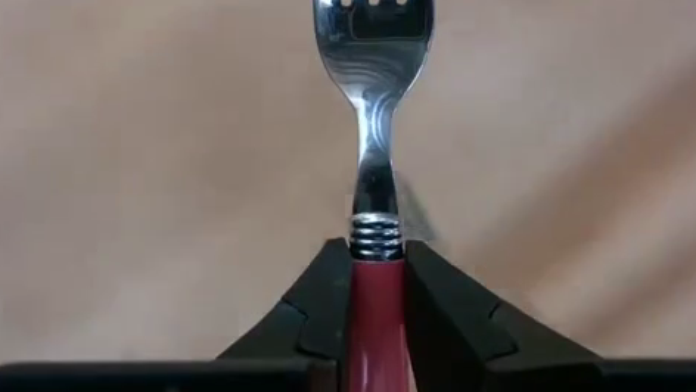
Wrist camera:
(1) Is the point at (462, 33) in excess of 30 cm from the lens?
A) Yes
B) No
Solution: B
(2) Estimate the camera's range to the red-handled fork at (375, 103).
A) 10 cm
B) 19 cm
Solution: A
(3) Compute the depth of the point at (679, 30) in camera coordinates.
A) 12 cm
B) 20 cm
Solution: B
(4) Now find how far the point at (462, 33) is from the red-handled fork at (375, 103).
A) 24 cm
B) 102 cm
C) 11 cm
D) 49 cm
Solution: C
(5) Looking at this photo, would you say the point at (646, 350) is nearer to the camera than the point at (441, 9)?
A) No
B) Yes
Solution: A
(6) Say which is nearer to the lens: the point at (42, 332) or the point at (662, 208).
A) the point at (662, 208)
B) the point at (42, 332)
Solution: B
